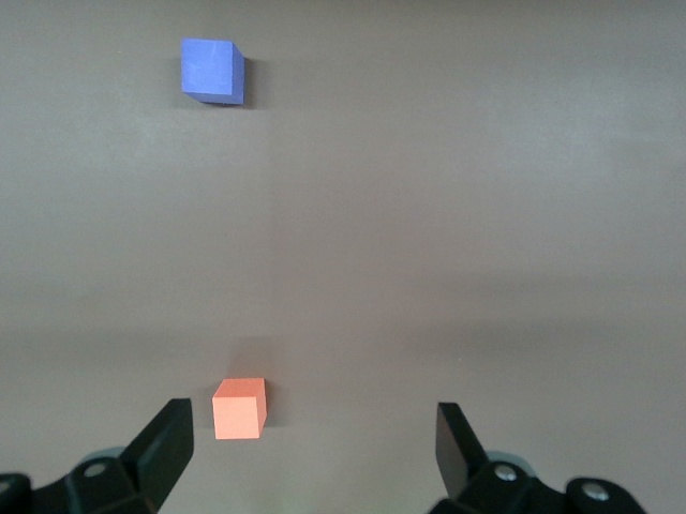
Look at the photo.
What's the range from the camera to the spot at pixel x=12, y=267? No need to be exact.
58 centimetres

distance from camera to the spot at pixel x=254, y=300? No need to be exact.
60 centimetres

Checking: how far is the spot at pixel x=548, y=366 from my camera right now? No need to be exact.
63 centimetres

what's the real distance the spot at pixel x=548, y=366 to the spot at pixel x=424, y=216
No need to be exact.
30 centimetres

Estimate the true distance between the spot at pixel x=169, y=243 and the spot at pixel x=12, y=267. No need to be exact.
23 centimetres

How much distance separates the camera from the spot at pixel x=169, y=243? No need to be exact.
58 centimetres

